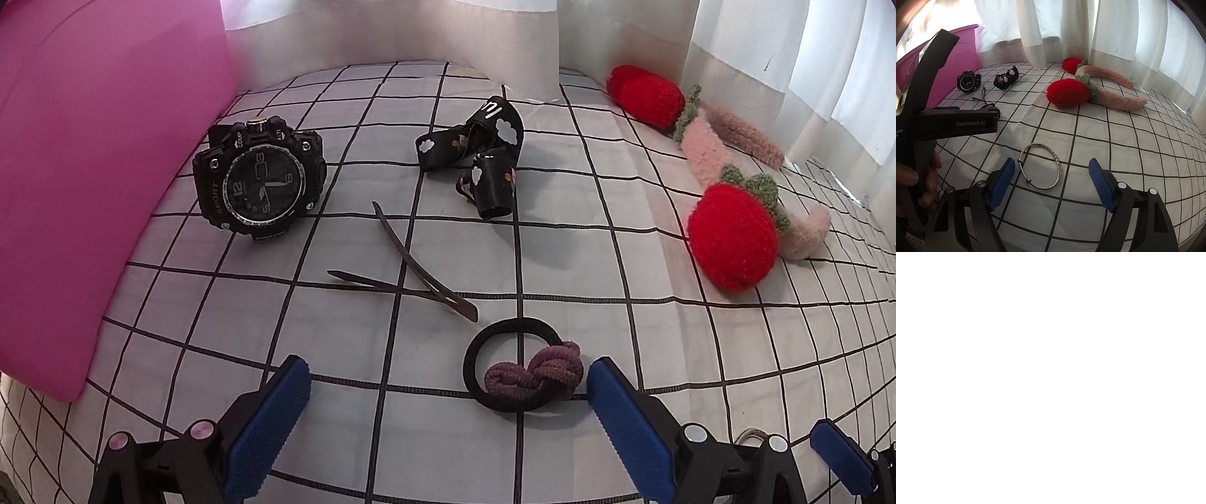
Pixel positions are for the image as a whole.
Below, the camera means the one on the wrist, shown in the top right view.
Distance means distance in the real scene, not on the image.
### How far is the spot at <1129, 106> located from the spot at <986, 142>?
Approximately 0.232 m.

### what depth is the cloth at <1138, 145> at
Roughly 0.136 m.

### What's the distance from my viewpoint to the spot at <988, 76>?
The spot at <988, 76> sits about 0.281 m away.

### quick q: the spot at <1000, 159> under 0.07 m from the cam? Reply YES or NO.
NO

### Compare the spot at <1129, 106> with the spot at <1053, 213>: which one is closer to the camera?
That's the spot at <1053, 213>.

### the depth at the spot at <986, 142>?
0.138 m.

### Find the distance between the spot at <1099, 159> and the camera.
About 0.126 m from the camera.

### Give the depth of the spot at <1026, 144> relative to the camera.
Close to 0.138 m.

